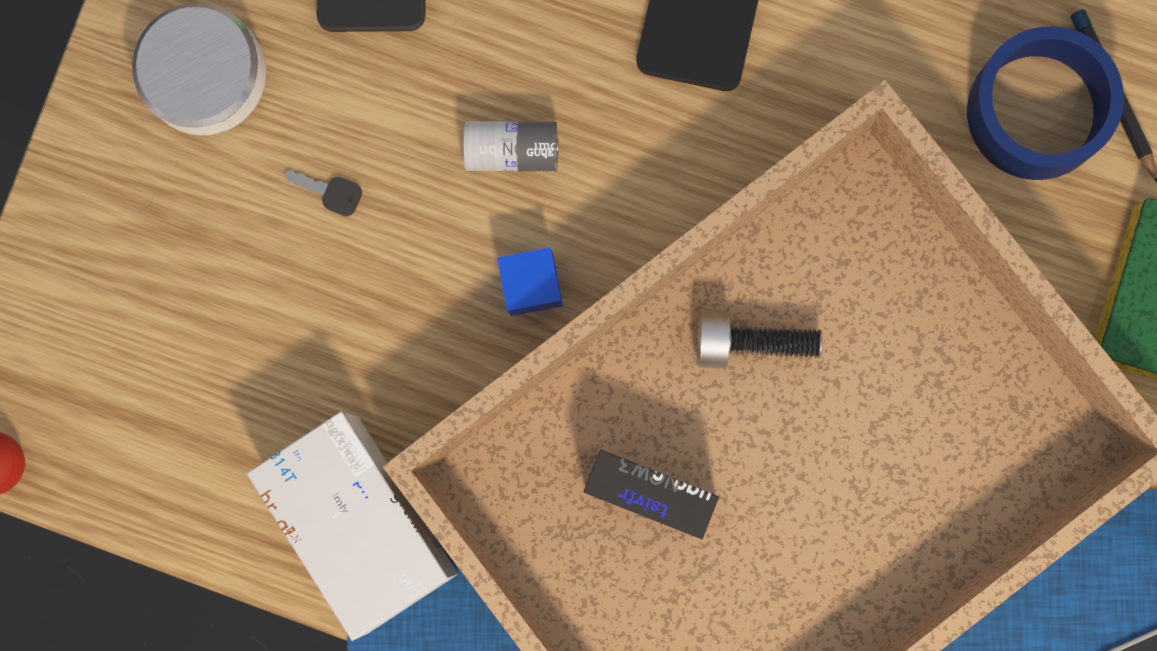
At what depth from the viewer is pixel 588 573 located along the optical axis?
1.230 meters

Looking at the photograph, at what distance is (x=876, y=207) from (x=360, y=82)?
0.359 metres

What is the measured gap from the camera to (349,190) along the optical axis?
49.74 inches

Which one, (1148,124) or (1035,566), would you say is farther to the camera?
(1148,124)

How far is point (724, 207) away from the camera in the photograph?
1.177m

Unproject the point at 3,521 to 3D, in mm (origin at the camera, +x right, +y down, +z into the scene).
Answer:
(-583, 199, 1893)

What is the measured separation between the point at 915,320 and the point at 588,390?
8.74 inches

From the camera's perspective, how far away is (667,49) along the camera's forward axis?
1259mm

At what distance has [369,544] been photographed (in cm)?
117.2

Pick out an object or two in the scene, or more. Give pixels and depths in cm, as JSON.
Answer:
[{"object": "key", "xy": [330, 192], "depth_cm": 126.4}, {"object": "block", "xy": [530, 282], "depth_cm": 122.0}]

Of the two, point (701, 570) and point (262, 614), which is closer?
point (701, 570)

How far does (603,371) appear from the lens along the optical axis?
1.243 meters

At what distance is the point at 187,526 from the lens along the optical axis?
125.0cm

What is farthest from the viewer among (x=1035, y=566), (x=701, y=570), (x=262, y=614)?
(x=262, y=614)

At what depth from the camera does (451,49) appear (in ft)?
4.178

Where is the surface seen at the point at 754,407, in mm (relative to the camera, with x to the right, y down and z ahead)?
(117, 54, 1236)

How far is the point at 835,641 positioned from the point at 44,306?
576mm

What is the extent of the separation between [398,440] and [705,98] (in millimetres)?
310
